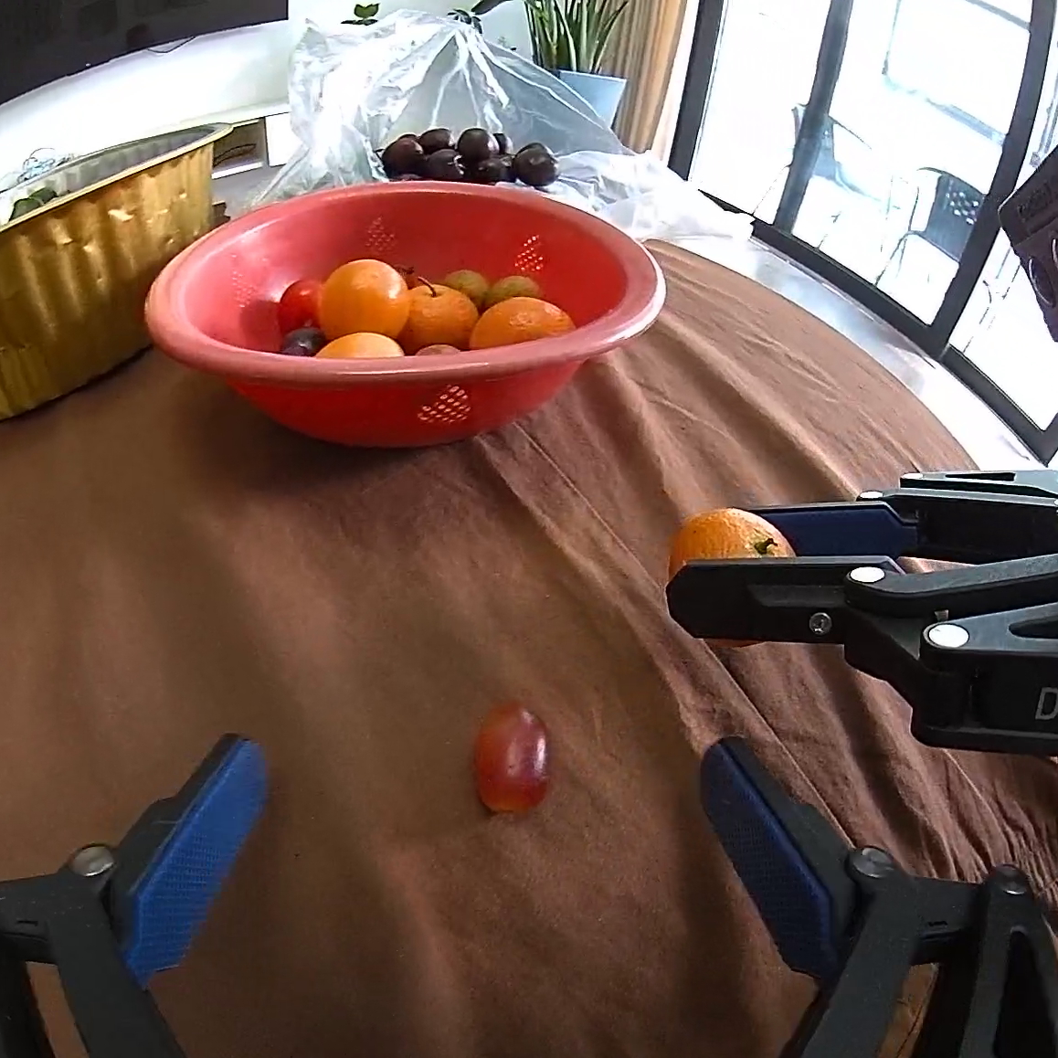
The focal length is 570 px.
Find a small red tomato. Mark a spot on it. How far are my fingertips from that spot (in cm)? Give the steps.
Where the fingertips would meet: at (480, 733), depth ≈ 13.1 cm
Small red tomato: at (511, 752), depth ≈ 12.3 cm
Ahead = object depth - fingertip depth = 12.3 - 13.1 = -0.8 cm
Right of the fingertips ≈ 0.7 cm
Down from the fingertips ≈ 0.2 cm
Total distance = √(ahead² + right² + down²) = √((-0.8)² + 0.7² + 0.2²) = 1.1 cm
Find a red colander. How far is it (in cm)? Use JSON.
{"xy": [212, 307], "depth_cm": 19.1}
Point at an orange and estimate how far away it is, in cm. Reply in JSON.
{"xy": [364, 299], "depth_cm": 18.2}
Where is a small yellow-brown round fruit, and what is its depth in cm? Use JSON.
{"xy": [359, 343], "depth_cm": 17.4}
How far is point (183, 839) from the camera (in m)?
0.075
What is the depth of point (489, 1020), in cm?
9.8
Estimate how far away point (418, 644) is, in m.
0.153
